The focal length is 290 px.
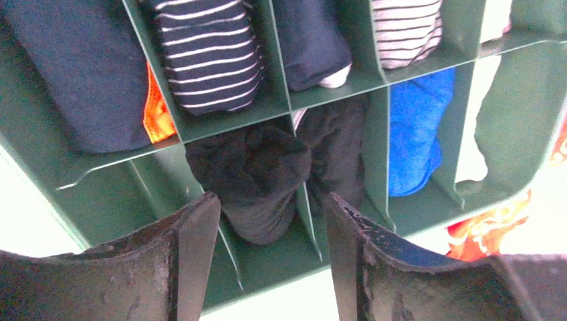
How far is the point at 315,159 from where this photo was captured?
18.7cm

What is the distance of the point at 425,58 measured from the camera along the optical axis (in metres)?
0.182

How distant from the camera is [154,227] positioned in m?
0.095

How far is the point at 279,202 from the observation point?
183 mm

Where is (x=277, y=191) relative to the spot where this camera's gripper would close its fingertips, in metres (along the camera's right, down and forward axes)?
(0.004, -0.002, 0.002)

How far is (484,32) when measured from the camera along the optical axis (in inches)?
7.11

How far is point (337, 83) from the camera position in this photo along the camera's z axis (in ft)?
0.560

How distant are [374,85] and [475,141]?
0.482 feet

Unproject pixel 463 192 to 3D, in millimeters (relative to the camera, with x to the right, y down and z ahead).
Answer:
(147, 24, 233)

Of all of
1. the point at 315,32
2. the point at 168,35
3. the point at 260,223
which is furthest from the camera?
the point at 260,223

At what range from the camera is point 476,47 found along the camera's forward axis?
0.169 meters

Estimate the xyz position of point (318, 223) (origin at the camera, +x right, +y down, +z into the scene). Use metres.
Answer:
(0.028, 0.046, 0.221)

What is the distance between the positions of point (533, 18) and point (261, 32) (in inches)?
6.98

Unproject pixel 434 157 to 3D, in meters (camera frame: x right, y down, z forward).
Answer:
(0.116, -0.004, 0.219)

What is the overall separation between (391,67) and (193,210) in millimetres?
144

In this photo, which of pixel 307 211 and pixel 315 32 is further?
pixel 307 211

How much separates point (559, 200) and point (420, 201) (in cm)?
33.8

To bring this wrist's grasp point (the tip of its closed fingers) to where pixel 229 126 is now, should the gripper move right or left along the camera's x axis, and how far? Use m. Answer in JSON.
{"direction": "left", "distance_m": 0.022}

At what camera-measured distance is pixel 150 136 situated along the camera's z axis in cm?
14.9

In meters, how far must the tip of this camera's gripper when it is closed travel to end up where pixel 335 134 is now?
0.057

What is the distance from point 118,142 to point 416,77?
0.580 feet

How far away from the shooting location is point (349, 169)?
0.628 ft

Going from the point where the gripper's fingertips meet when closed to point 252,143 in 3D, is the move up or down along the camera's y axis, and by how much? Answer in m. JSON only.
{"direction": "up", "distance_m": 0.028}

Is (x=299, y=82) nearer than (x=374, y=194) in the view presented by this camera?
Yes

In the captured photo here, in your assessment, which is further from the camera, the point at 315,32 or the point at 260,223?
the point at 260,223

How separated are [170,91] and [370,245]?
0.123m

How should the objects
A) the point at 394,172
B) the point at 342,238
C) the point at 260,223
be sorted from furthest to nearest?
the point at 394,172 > the point at 260,223 > the point at 342,238
